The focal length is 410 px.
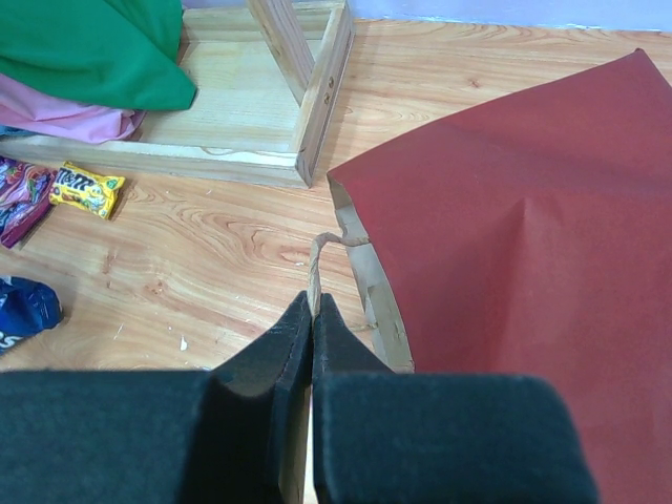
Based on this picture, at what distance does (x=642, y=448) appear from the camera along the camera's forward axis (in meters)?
0.204

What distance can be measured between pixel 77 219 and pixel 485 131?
1.796 feet

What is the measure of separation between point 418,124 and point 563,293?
309mm

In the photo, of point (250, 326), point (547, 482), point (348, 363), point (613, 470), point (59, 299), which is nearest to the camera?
point (547, 482)

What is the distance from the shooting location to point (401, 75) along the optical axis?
0.502 metres

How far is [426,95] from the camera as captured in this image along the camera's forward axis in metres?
0.482

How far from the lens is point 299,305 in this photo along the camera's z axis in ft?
0.416

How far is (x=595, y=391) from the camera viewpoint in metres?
0.210

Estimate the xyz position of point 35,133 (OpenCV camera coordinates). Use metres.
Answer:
(-0.416, -0.161, 0.564)

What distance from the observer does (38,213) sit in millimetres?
570

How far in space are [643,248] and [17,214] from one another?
2.299 feet

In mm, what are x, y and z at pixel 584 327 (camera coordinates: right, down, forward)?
(133, 41, 214)

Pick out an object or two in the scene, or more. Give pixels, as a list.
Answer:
- paper bag (525, 230)
- thin string handle (314, 263)

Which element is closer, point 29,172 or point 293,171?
point 293,171

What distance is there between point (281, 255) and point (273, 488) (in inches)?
15.88

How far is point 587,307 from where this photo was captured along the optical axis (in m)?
0.215

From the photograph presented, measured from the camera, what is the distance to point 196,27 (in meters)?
0.592

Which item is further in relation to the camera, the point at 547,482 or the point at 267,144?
the point at 267,144
